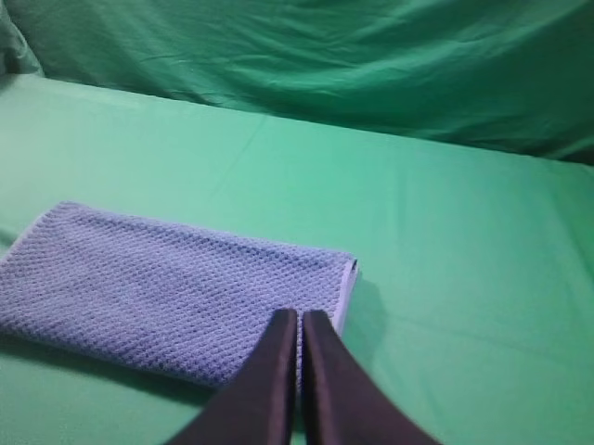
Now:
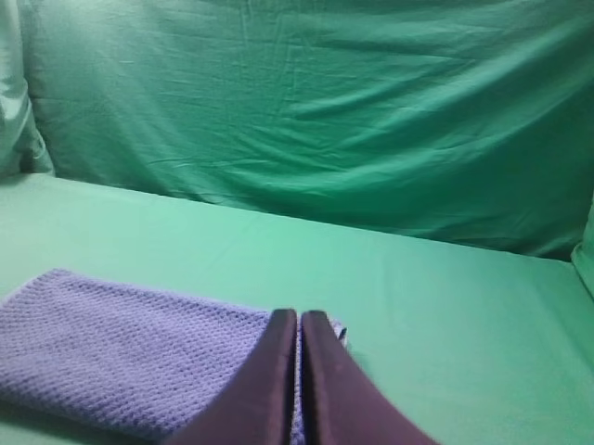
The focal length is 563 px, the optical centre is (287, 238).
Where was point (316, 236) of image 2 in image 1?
[327, 146]
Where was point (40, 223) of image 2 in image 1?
[37, 139]
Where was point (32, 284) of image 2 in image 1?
[41, 221]
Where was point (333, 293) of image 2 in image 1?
[347, 214]
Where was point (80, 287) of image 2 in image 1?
[90, 222]
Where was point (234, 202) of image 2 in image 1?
[237, 102]
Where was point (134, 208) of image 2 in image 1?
[133, 116]
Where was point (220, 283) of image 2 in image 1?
[230, 205]
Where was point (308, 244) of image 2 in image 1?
[319, 155]
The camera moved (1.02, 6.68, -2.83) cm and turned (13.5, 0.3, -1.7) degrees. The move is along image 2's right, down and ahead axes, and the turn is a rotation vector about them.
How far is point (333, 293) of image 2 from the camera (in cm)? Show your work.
Match in image 1: (347, 214)
Lens distortion: small
Corrected for the turn = (347, 214) rotated by (-13.5, -0.3, 1.7) degrees = (344, 350)
Parallax in y = 350 - 293 = 57 px
Pixels from centre = 350 - 238 = 112 px
Depth = (focal length × move down - pixels from centre × move ahead) / parallax = (563 × 6.68 - 112 × (-2.83)) / 57 = (3760.84 - (-316.96)) / 57 = 4077.8 / 57 = 71.5 cm
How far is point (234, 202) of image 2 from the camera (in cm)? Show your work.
Match in image 1: (237, 102)
Lens distortion: small
Corrected for the turn = (237, 102) rotated by (-13.5, -0.3, 1.7) degrees = (237, 236)
Parallax in y = 236 - 202 = 34 px
Pixels from centre = 236 - 238 = -2 px
Depth = (focal length × move down - pixels from centre × move ahead) / parallax = (563 × 6.68 - (-2) × (-2.83)) / 34 = (3760.84 - 5.66) / 34 = 3755.18 / 34 = 110.4 cm
